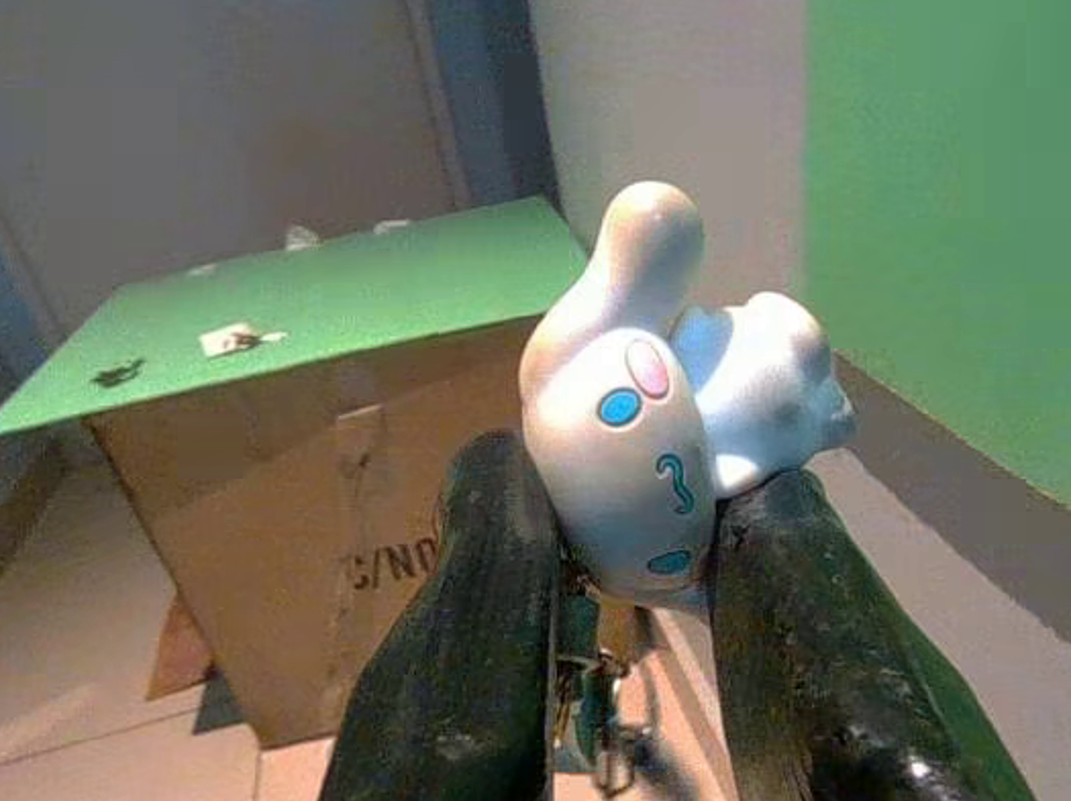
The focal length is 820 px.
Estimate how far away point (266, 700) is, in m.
0.94
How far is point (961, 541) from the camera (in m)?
0.33
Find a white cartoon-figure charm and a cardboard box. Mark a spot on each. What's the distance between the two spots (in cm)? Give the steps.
White cartoon-figure charm: at (661, 410), depth ≈ 8.4 cm
Cardboard box: at (327, 475), depth ≈ 81.3 cm
Difference in the image plane ≈ 25.1 cm
Depth difference = 81.3 − 8.4 = 72.9 cm
Straight-line distance = √(difference in the image plane² + depth difference²) = √(25.1² + 72.9²) = 77.1 cm
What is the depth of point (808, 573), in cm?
7.3
